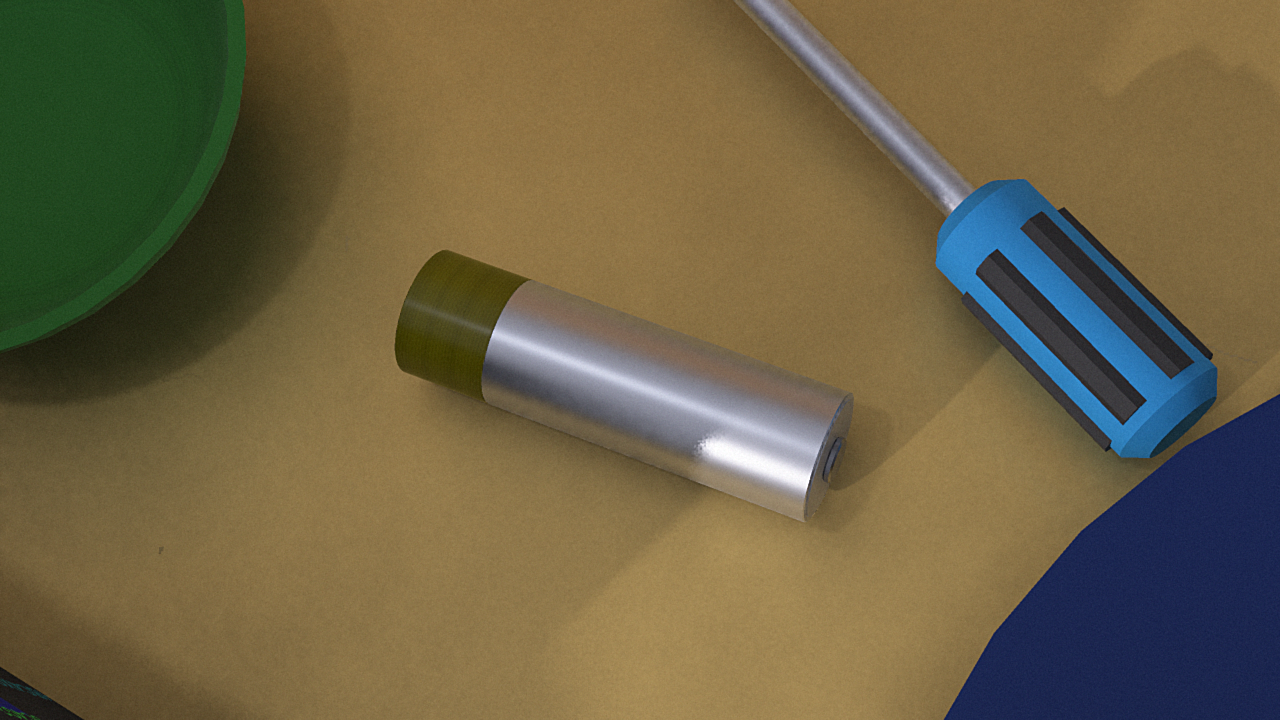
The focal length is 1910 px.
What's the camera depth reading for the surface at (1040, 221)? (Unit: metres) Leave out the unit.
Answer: 0.286
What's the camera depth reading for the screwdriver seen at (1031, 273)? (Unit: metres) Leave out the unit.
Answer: 0.284
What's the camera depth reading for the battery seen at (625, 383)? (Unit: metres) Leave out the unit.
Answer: 0.288
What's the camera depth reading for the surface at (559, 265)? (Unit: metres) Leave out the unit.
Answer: 0.318
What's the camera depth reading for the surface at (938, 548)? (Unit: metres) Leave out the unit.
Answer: 0.293
